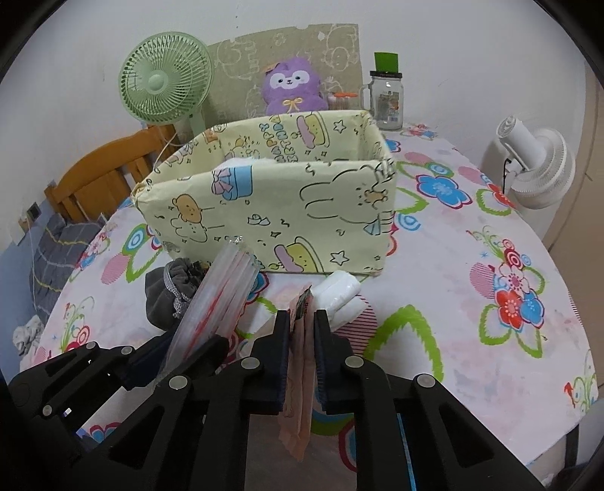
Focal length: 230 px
| depth of point (244, 280) | 14.1 centimeters. |
| depth of point (460, 376) | 11.3 centimeters. |
| depth of point (273, 237) | 16.0 centimeters. |
| depth of point (183, 192) | 13.4 centimeters. |
| depth of point (399, 203) | 24.2 centimeters. |
